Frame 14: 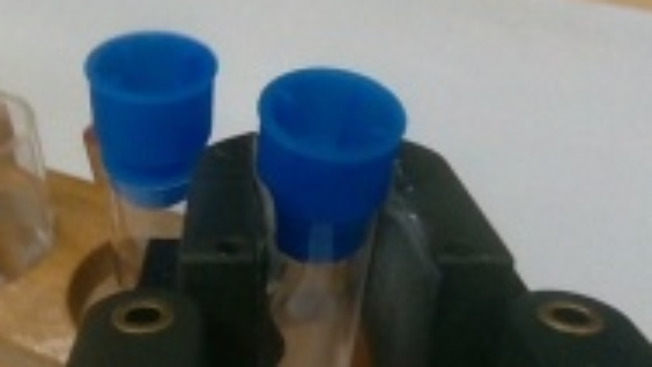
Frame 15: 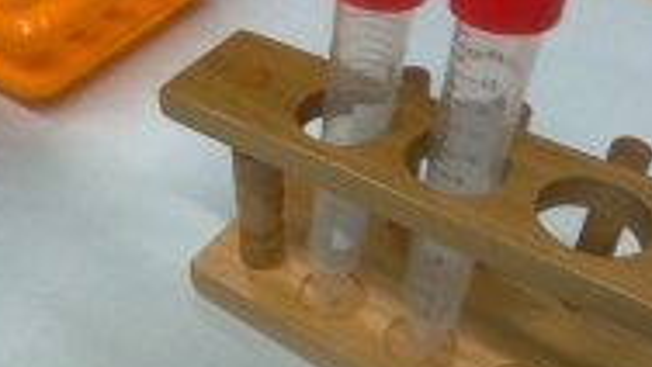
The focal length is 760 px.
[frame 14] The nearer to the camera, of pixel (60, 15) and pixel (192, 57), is pixel (192, 57).
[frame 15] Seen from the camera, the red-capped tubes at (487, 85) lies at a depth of 15 cm.
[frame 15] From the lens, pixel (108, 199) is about 28 cm away.
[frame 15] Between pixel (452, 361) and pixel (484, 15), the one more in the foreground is pixel (484, 15).
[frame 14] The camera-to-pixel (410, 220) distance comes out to 8 cm.
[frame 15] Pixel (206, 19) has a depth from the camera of 37 cm.
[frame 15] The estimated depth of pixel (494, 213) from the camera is 16 cm.
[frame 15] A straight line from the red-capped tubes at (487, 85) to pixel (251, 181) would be 8 cm long.
